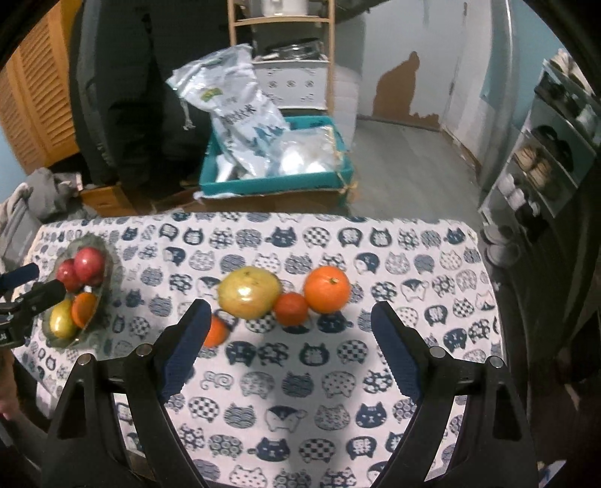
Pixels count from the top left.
The grey-green plate at 109,258 and the cat-print cloth at 300,393: which one is nearer to the camera?
[a] the grey-green plate
[b] the cat-print cloth
=> [b]
How far off is the yellow-green apple at 248,292 from whoever took this picture?
[a] 26.3 centimeters
[b] 57.1 centimeters
=> [a]
Is the breadth of the yellow-green apple at 248,292 smaller than 10 centimeters?
[a] No
[b] Yes
=> [b]
